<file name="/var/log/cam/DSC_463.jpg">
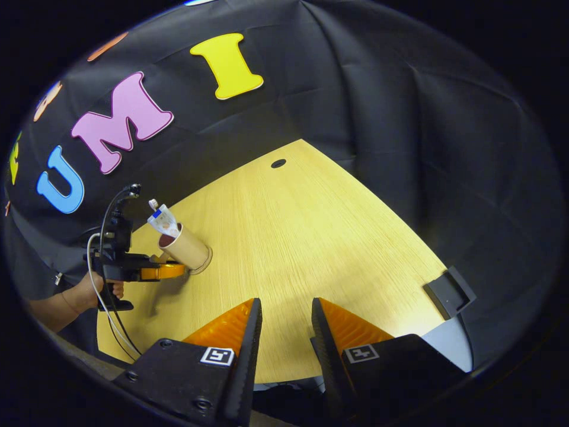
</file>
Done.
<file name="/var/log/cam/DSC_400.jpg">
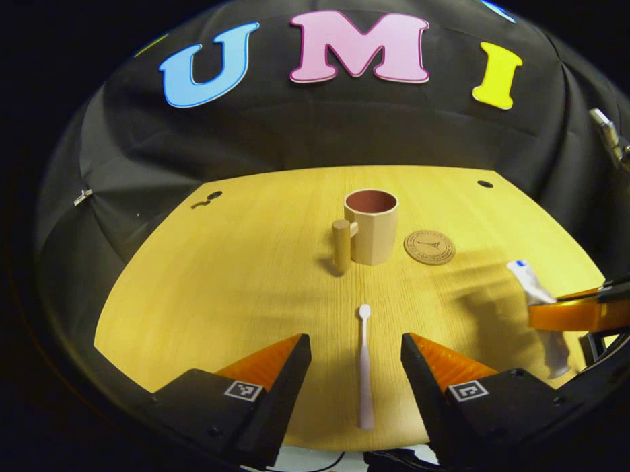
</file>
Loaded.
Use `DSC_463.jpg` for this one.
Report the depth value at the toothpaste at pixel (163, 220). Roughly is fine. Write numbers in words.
thirteen inches
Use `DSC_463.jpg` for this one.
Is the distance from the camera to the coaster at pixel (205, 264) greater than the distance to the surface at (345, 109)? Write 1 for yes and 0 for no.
0
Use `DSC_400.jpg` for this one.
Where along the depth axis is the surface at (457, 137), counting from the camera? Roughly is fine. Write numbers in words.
nineteen inches
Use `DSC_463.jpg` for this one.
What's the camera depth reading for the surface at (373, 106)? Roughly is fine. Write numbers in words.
twenty inches
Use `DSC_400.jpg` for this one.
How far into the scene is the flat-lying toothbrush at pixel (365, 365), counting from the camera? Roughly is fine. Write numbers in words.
seven inches
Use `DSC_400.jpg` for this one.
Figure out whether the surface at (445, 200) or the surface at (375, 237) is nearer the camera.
the surface at (375, 237)
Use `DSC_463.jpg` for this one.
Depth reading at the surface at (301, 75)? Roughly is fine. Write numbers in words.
twenty inches
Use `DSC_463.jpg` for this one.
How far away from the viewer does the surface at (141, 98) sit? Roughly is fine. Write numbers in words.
fifteen inches
